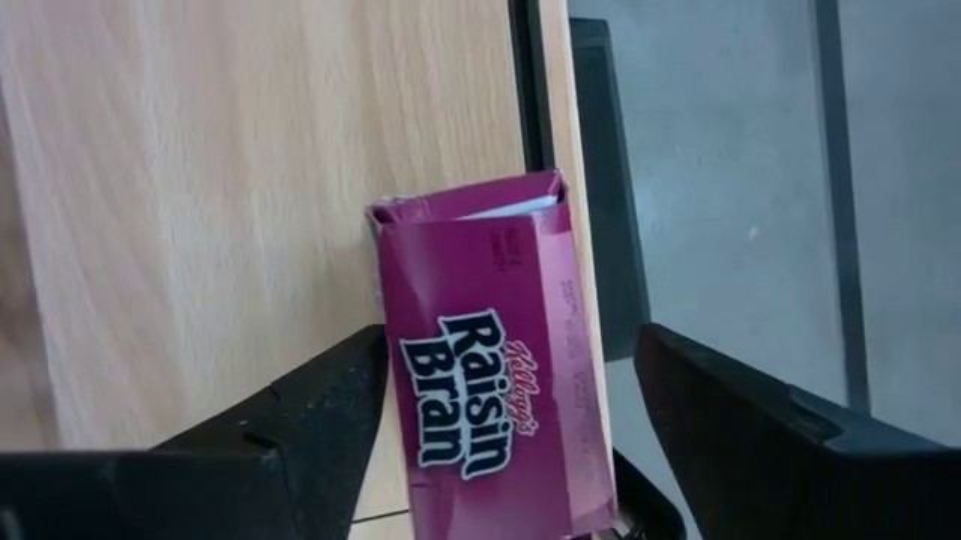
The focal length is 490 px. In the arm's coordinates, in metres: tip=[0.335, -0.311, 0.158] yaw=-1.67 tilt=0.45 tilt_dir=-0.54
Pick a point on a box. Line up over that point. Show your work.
Box: pixel (488, 374)
Going straight down, the gripper lands at: (524, 350)
Error right in the picture ≈ -0.012 m
Error up in the picture ≈ -0.002 m
Picture right, in the arm's axes = (cos(yaw), sin(yaw)) = (cos(-1.67), sin(-1.67)) = (-0.099, -0.995)
Picture up, in the arm's axes = (-sin(yaw), cos(yaw)) = (0.995, -0.099)
Move = error right × picture right + error up × picture up = -0.012 × (-0.099, -0.995) + (-0.002) × (0.995, -0.099) = (-0.001, 0.012) m
Target = tip + move = (0.335, -0.311) + (-0.001, 0.012) = (0.334, -0.299) m
Distance to move = √((-0.001)² + 0.012²) = 0.012 m
Already lined up (within 0.02 m)? 0.012 < 0.02, so yes
